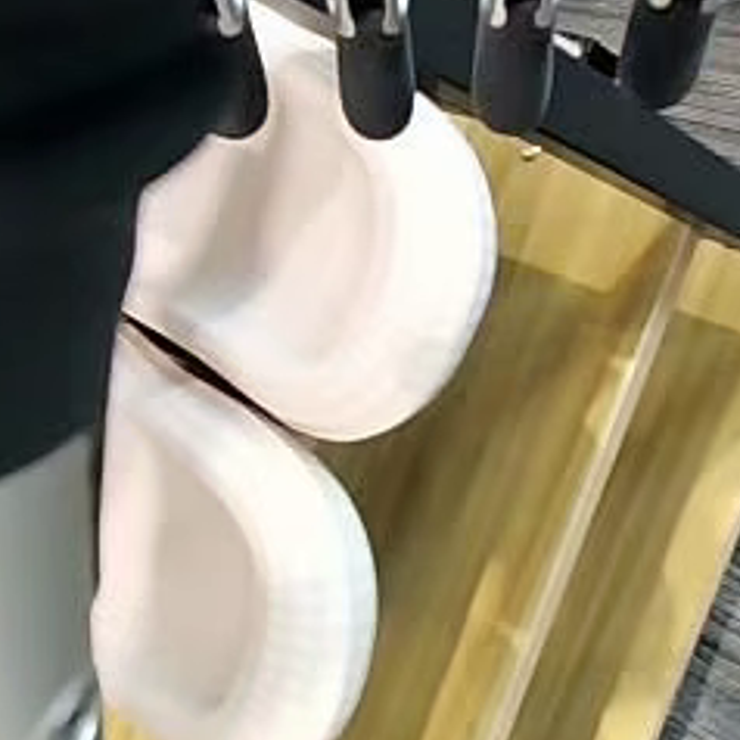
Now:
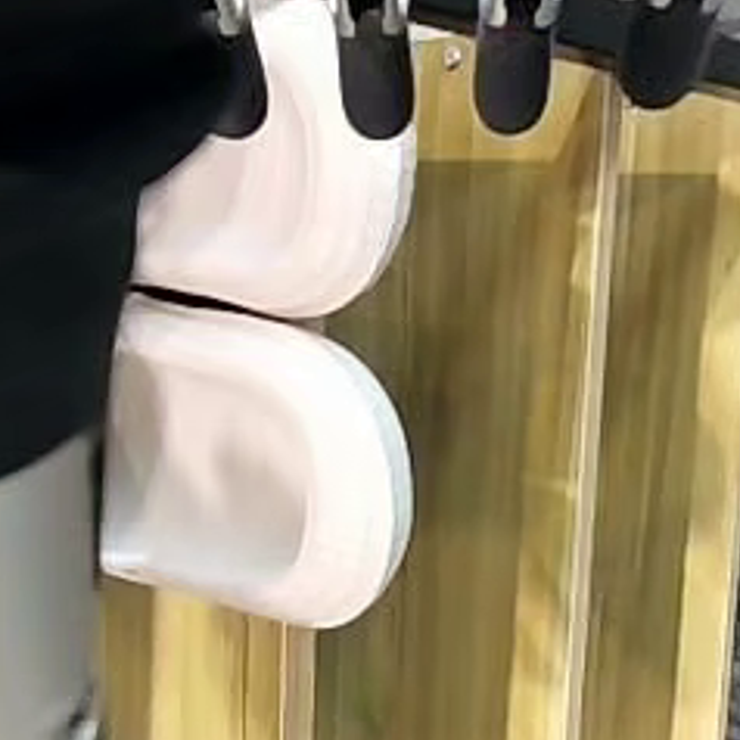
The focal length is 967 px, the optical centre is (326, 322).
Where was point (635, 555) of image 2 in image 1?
[554, 696]
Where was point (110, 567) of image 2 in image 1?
hidden
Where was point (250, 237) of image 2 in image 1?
[274, 306]
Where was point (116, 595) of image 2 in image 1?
hidden
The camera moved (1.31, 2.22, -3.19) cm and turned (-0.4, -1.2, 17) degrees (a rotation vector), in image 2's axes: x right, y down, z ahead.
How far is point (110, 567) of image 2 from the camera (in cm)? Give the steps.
Same point in image 1: hidden, so can't triangulate
Depth ≈ 31.9 cm
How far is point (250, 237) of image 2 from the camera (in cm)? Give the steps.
Same point in image 1: (274, 306)
Lens distortion: small
With the camera's turn undone = (274, 306) rotated by (0.4, 1.2, -17) degrees = (291, 312)
Shift in y = 312 - 237 = 75 px
Pixels from centre = 312 - 322 = -10 px
Depth = (focal length · move down - pixels from centre · move ahead) / shift = (967 · 2.22 - (-10) · (-3.19)) / 75 = (2146.74 - 31.9) / 75 = 2114.84 / 75 = 28.2 cm
